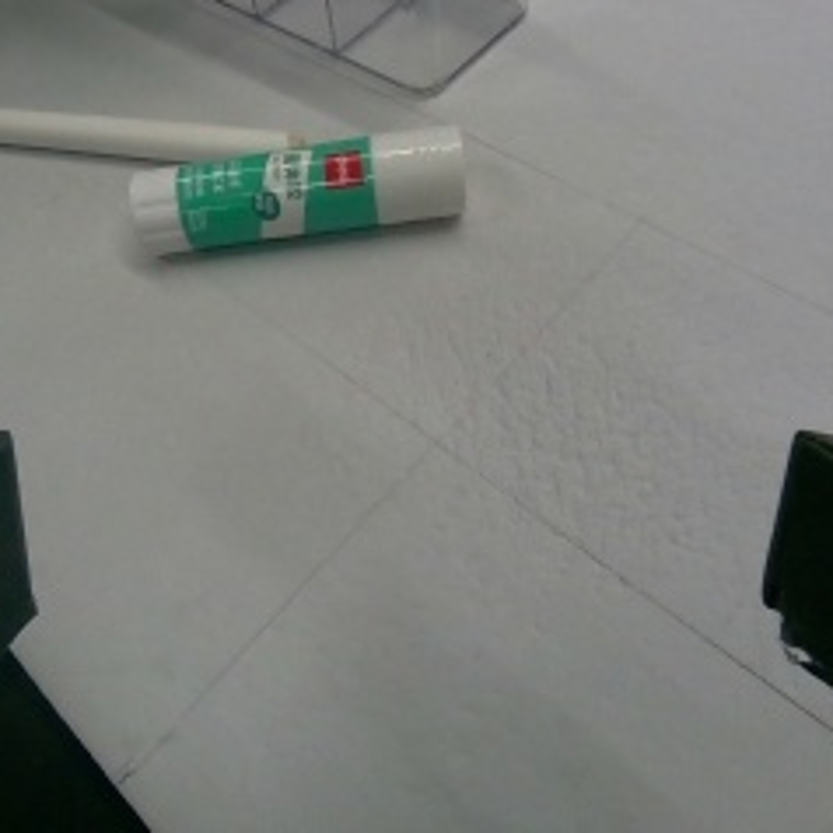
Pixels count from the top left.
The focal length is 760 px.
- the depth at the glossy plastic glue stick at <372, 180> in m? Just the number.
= 0.211
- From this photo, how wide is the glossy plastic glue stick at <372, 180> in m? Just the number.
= 0.023
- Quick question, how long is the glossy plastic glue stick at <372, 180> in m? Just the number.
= 0.095
